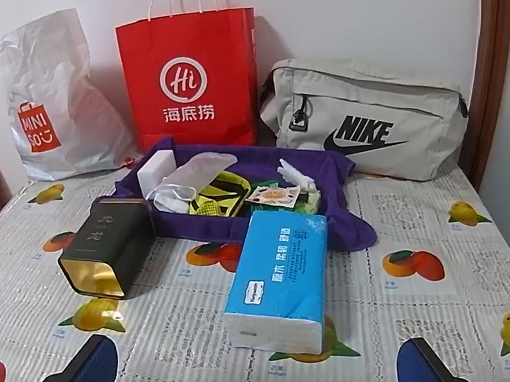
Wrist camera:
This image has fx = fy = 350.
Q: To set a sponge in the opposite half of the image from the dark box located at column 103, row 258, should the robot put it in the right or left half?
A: right
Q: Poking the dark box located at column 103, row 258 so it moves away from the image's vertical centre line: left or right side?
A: right
